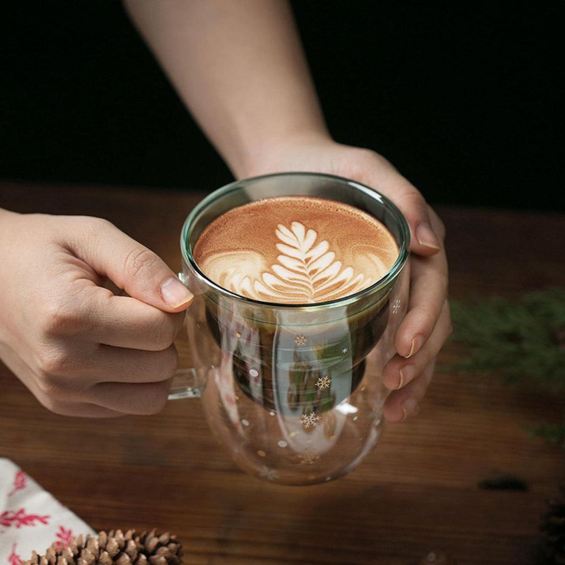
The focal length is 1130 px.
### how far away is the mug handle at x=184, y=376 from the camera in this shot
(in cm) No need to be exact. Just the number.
47

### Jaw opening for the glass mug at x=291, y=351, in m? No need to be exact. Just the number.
0.08

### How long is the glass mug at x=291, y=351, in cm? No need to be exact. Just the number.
12

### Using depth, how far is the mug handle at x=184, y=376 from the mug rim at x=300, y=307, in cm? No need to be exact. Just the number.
10

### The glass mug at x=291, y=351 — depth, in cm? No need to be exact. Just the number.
41

